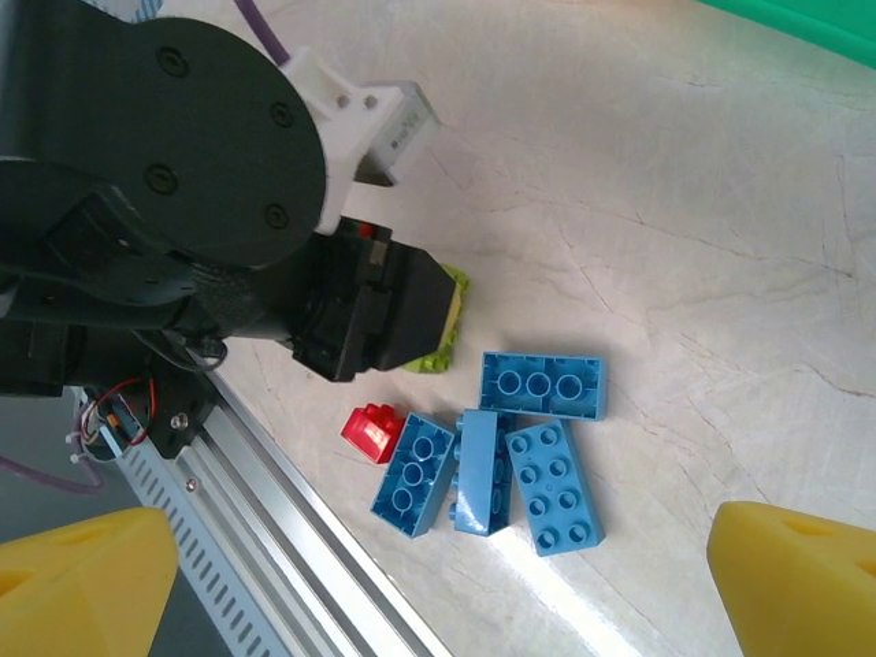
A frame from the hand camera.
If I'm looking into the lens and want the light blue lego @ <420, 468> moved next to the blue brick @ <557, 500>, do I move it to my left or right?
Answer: Left
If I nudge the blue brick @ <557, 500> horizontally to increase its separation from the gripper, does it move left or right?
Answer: Right
